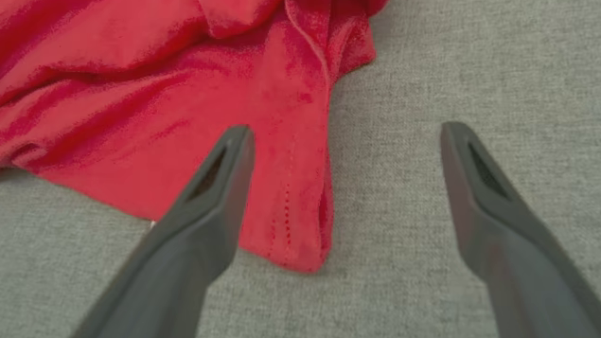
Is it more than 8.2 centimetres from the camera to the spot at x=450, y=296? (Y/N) Y.
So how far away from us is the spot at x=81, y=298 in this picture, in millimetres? 195 millimetres.
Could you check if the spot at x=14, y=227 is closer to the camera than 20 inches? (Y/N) Y.
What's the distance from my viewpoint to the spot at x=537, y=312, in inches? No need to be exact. 3 inches.
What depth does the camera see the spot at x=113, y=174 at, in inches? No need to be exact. 9 inches.
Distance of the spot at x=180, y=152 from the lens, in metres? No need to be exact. 0.21 metres.
